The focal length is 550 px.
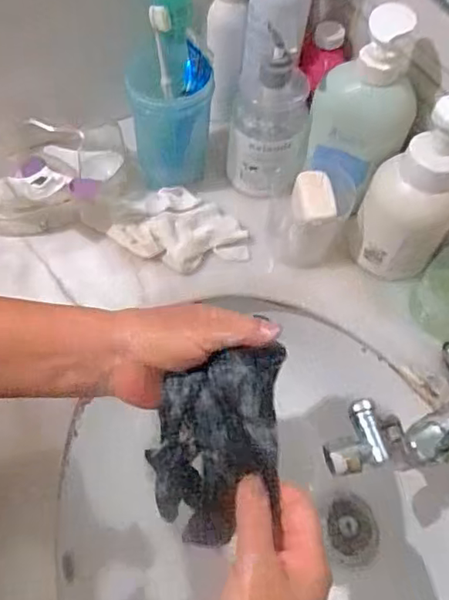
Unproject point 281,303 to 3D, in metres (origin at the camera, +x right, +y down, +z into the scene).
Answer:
(0.056, -0.001, 0.577)

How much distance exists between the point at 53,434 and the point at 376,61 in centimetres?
43.3

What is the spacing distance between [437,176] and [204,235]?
223mm

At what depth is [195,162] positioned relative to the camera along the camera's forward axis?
1.970 feet

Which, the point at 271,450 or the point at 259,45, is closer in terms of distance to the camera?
the point at 271,450

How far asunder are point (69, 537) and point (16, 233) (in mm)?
299

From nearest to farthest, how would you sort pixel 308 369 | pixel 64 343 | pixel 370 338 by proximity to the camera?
pixel 64 343
pixel 370 338
pixel 308 369

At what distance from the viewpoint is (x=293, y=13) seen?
489 mm

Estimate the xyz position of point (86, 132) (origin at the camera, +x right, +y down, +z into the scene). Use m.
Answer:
(-0.162, -0.198, 0.605)

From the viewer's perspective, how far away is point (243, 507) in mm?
378

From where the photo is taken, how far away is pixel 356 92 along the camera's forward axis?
0.493 m

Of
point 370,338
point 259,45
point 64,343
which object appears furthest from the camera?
point 370,338

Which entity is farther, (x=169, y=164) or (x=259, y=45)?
(x=169, y=164)

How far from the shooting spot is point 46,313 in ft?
1.197

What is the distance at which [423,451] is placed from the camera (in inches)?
17.86

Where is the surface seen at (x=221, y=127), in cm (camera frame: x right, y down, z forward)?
(-0.5, -21.9, 66.4)

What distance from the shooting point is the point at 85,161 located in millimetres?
615

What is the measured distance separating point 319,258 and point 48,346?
31.1cm

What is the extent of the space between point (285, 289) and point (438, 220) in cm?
15.8

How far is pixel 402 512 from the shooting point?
614mm

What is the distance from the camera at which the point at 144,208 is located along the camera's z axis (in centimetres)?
57.5

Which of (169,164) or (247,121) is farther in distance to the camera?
(169,164)

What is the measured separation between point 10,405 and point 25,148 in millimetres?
312
